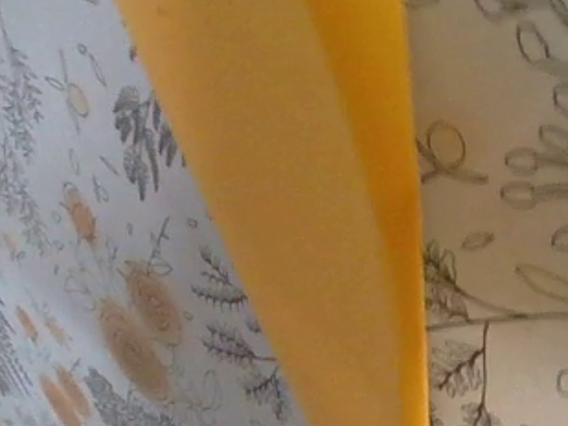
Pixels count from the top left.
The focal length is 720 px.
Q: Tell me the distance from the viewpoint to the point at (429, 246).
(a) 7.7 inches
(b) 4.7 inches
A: (b)
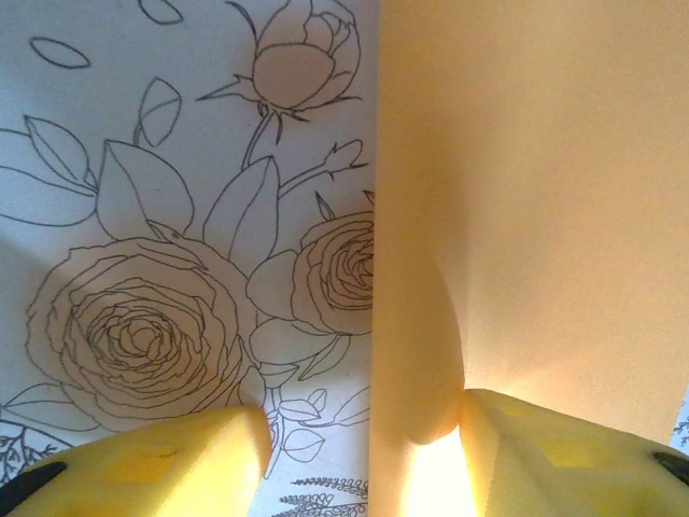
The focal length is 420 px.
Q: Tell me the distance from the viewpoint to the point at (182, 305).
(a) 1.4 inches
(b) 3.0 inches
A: (b)
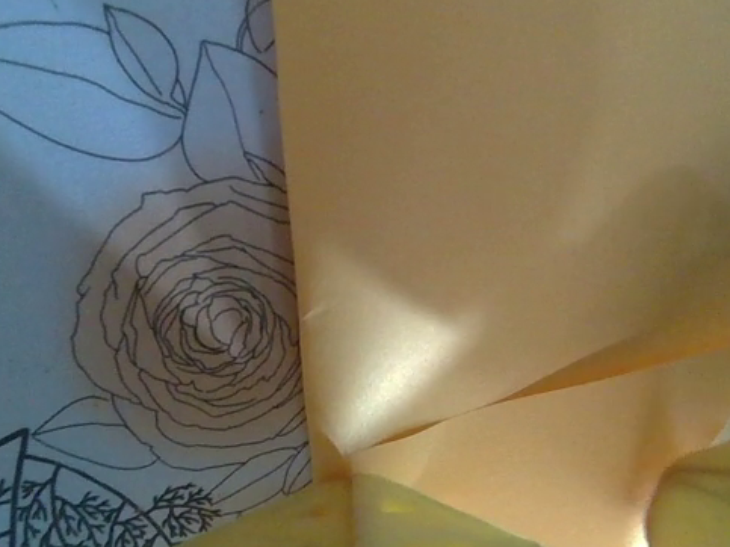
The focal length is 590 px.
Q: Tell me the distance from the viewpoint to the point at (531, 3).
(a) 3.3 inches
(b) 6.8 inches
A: (a)
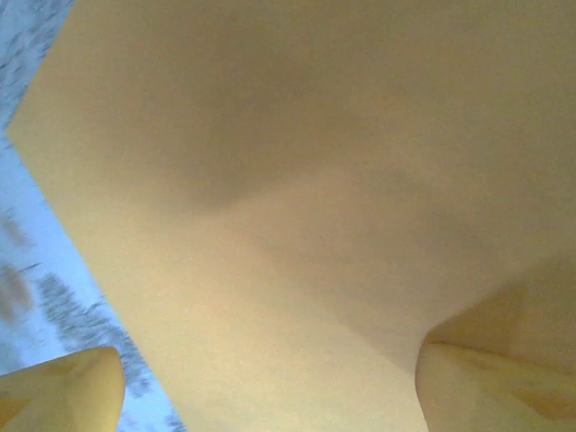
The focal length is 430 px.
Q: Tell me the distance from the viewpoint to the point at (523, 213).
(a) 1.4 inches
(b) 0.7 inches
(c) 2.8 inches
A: (c)
